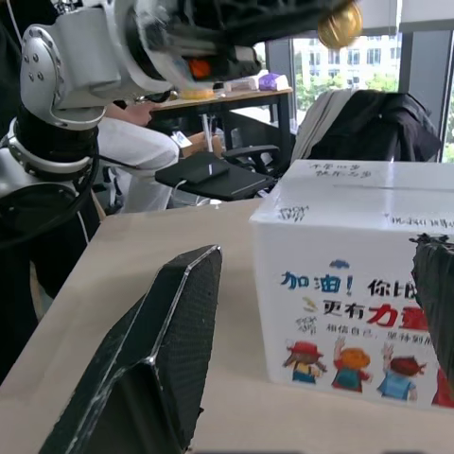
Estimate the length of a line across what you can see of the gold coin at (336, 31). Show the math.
Real size: about 2.4 cm
Edges: (320, 42), (361, 16)
Size in the image = sqrt((361 - 320)^2 + (42 - 16)^2) = 49 px
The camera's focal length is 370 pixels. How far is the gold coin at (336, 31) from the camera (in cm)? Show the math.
Depth = focal length * real size / size in the image = 370 * 2.4 / 49 = 18.1 cm
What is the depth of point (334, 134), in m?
0.977
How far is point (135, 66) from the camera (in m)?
0.241
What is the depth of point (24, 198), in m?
0.326
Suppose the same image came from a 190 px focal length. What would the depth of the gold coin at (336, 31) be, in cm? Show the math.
Depth = focal length * real size / size in the image = 190 * 2.4 / 49 = 9.3 cm
